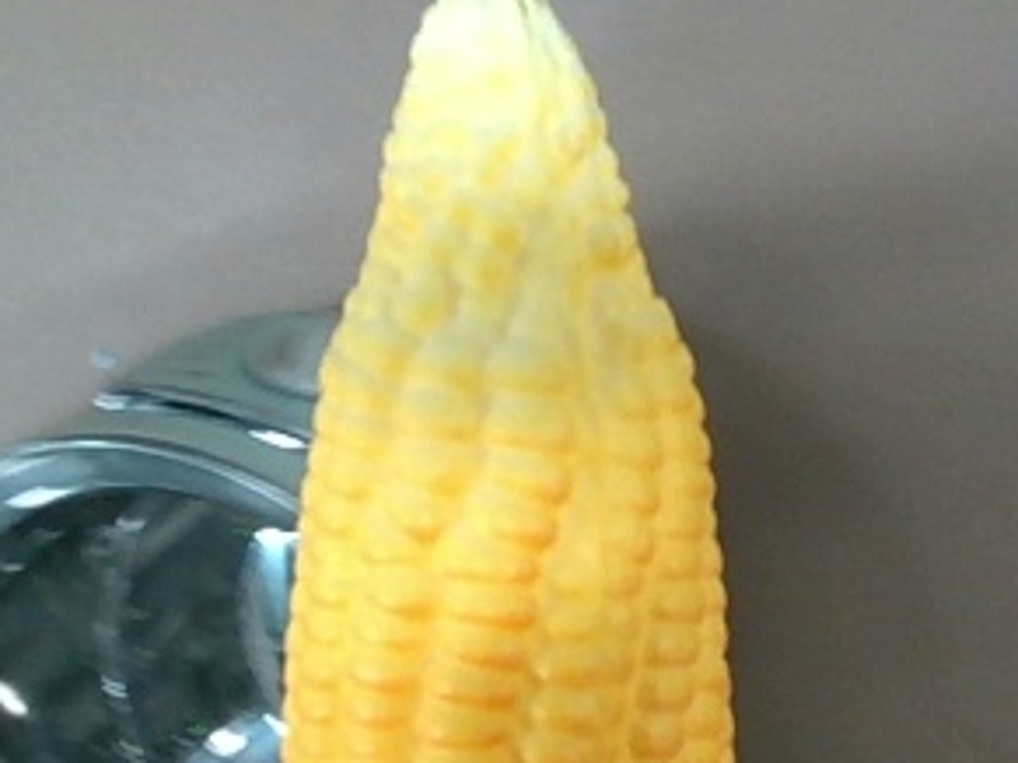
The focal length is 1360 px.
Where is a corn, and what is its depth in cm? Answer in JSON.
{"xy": [509, 684], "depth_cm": 11.1}
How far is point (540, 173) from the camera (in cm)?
11.5
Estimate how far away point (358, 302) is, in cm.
12.0
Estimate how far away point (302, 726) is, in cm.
12.1
